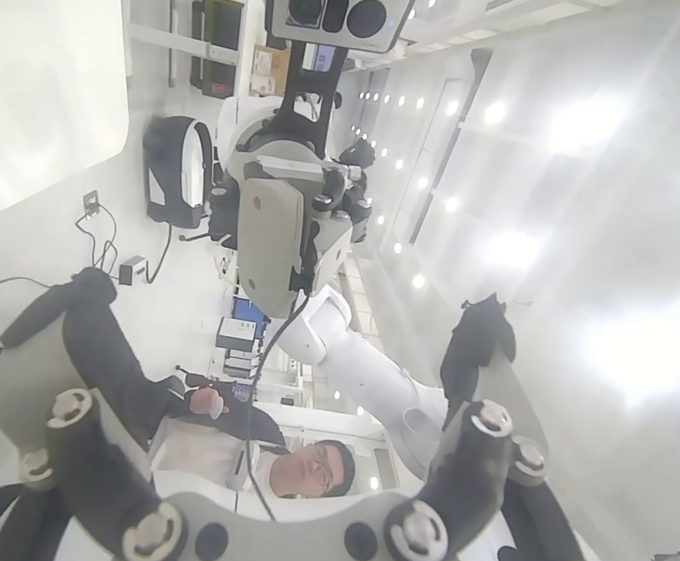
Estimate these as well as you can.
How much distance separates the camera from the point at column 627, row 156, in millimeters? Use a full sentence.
The z-distance from the camera to the point at column 627, row 156 is 4440 mm.
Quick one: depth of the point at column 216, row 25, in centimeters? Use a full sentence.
The point at column 216, row 25 lies at roughly 240.1 cm from the camera.
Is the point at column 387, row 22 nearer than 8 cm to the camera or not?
no
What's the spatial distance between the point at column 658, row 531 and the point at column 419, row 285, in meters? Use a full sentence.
In the real scene, the point at column 658, row 531 and the point at column 419, row 285 are separated by 3.831 m, point to point.
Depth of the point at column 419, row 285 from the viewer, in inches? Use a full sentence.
Measured from the camera, the point at column 419, row 285 is 244.4 in away.
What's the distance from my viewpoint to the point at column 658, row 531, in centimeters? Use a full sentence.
Along the camera's viewing axis, the point at column 658, row 531 is 360.4 cm out.
